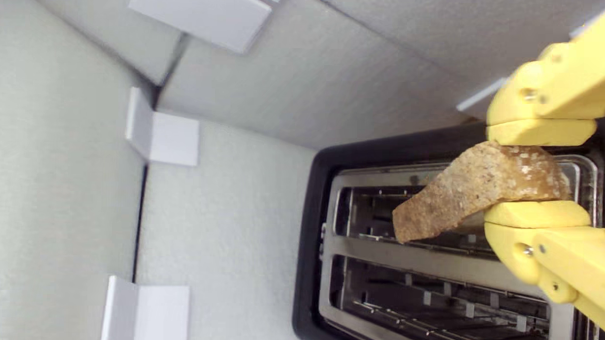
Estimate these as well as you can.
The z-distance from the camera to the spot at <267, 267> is 47.3 cm.
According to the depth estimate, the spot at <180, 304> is 39.2 cm from the camera.
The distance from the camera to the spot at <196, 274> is 42.0 cm.
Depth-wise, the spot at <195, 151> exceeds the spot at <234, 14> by 13.7 cm.
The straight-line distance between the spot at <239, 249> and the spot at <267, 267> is 4.4 cm.
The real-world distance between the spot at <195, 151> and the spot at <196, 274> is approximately 16.4 cm.
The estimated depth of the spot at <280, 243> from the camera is 49.9 cm.
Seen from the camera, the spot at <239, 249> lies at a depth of 46.3 cm.
